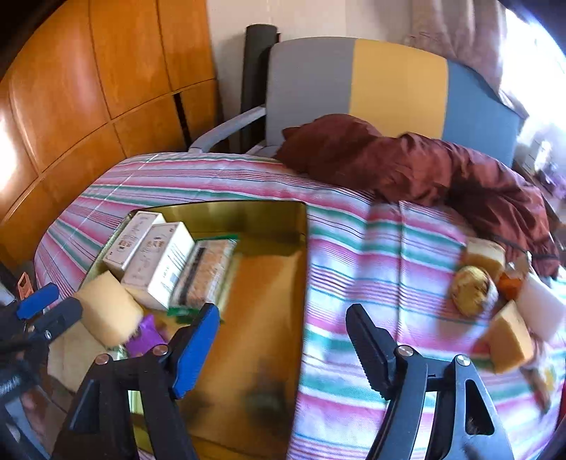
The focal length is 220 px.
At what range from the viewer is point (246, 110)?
0.935m

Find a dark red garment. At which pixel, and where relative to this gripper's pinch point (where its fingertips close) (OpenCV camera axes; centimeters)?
(407, 166), offset (17.4, -15.0, 12.3)

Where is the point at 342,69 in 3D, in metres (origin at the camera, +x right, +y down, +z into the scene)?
(0.231, -0.687, 0.600)

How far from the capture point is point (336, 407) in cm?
14.5

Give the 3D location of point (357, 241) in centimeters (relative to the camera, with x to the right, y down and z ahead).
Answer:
(10.0, -0.9, 27.7)

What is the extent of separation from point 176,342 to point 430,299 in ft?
0.828

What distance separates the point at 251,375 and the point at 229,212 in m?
0.192

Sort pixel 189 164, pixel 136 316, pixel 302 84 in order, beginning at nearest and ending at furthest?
pixel 136 316 < pixel 189 164 < pixel 302 84

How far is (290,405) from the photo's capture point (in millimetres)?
152

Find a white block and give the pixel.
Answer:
(541, 308)

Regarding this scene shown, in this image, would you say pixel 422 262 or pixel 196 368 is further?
pixel 422 262

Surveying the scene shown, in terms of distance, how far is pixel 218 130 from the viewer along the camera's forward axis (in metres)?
0.667

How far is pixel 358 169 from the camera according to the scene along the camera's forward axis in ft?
0.920

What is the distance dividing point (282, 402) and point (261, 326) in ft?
0.259

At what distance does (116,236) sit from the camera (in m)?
0.249

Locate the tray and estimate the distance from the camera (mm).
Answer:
(269,283), 237 mm

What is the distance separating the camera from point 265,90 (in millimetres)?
839

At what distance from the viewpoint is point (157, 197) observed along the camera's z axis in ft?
1.265

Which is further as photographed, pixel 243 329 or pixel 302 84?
pixel 302 84

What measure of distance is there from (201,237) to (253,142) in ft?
2.957
